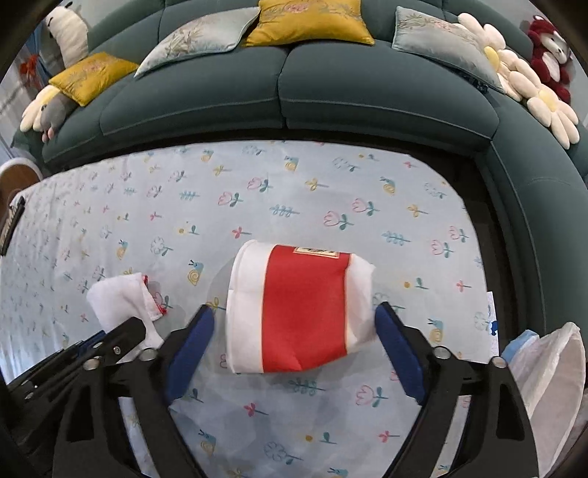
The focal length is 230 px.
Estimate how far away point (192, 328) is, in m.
0.093
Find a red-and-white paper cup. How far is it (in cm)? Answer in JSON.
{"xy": [298, 306], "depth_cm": 12.4}
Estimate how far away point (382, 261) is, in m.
0.169
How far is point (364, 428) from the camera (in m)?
0.115
